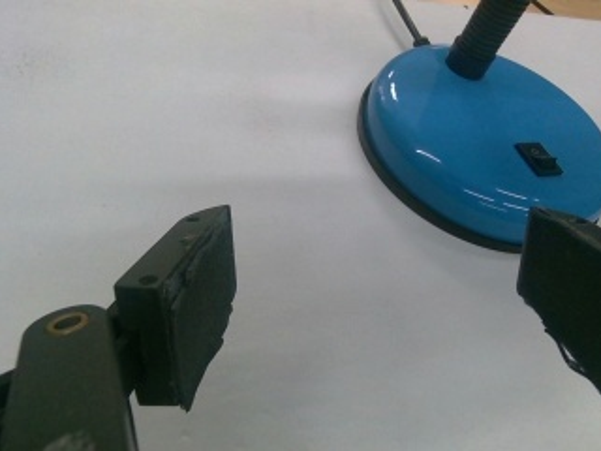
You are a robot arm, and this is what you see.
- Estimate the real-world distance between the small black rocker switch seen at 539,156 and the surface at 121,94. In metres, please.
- 0.202 m
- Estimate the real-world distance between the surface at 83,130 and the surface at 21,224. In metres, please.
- 0.052 m
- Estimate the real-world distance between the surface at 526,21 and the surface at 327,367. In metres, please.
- 0.370 m
